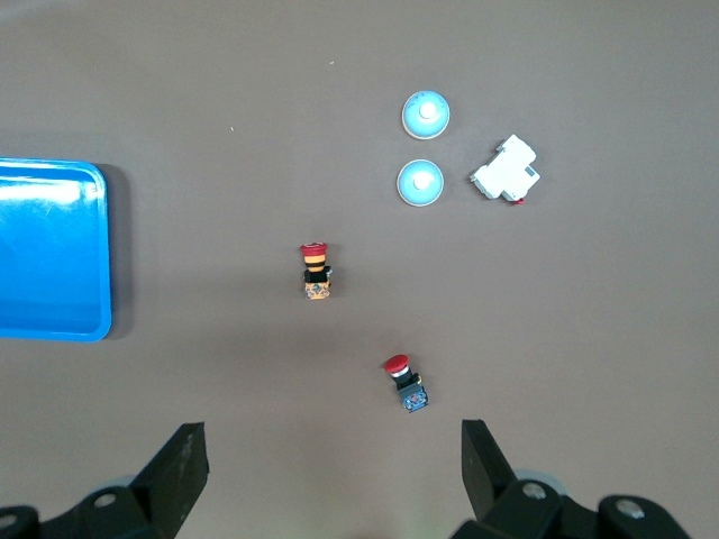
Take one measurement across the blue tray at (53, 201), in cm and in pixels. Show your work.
True size ≈ 26.1 cm
Edges: (55, 161), (55, 339)
Size in pixels = 339 - 161 = 178 px
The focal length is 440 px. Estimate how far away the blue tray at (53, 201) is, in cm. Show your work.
Distance from the camera = focal length * true size / size in pixels = 440 * 26.1 / 178 = 64.5 cm
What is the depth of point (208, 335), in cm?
66.1
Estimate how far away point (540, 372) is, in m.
0.639
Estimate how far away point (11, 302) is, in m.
0.669
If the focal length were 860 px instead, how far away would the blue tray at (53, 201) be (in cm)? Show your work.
Distance from the camera = focal length * true size / size in pixels = 860 * 26.1 / 178 = 126.1 cm
